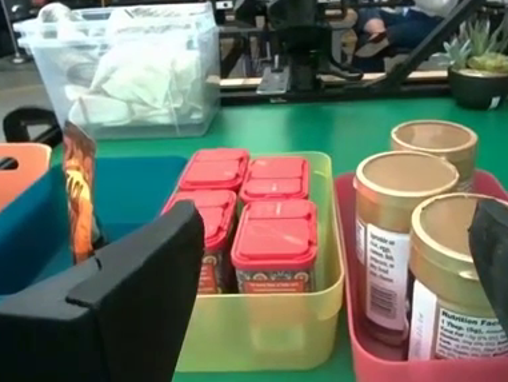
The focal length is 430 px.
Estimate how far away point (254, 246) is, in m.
0.238
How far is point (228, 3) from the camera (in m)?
0.586
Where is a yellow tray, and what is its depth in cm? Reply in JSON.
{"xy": [255, 331], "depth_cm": 25.5}
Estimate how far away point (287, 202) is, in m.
0.275
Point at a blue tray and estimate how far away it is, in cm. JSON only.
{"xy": [15, 254], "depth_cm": 33.2}
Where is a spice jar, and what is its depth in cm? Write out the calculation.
Location: (456, 330)
Endpoints: (451, 194), (459, 357)
Size in pixels = sqrt((459 - 451)^2 + (357 - 194)^2) = 163 px
Real size: about 7.9 cm
Depth = focal length * real size / size in pixels = 430 * 7.9 / 163 = 20.8 cm
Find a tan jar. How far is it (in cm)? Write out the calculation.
Location: (403, 176)
Endpoints: (363, 307), (414, 152)
Size in pixels = sqrt((414 - 363)^2 + (307 - 152)^2) = 163 px
Real size: about 10.8 cm
Depth = focal length * real size / size in pixels = 430 * 10.8 / 163 = 28.5 cm
